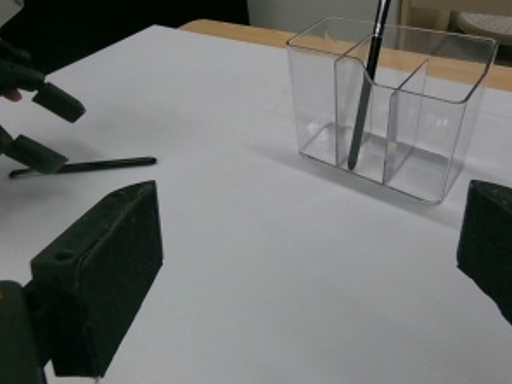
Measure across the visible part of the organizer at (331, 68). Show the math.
Physical span ≈ 11.4 cm
Edges: (355, 174), (398, 26)
Apparent span = √((398 − 355)² + (174 − 26)²) = 154 px
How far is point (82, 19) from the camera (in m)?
1.261
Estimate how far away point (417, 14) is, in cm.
147.8
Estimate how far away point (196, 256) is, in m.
0.262
